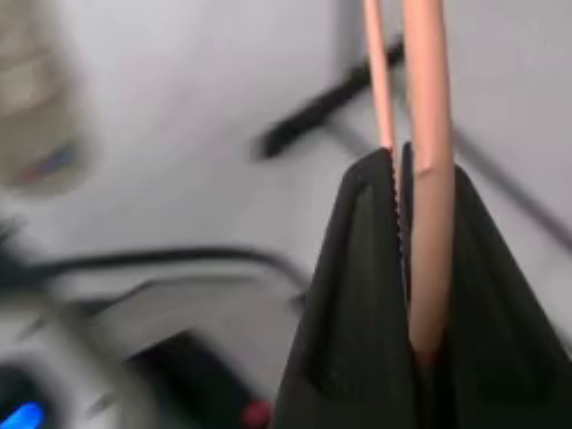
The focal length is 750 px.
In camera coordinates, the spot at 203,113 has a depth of 1.35 m.
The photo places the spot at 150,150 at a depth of 1.32 m.
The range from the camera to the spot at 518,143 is 1.30 m.
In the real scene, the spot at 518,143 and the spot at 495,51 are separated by 0.20 m, point to point.
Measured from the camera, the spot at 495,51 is 1.38 m away.
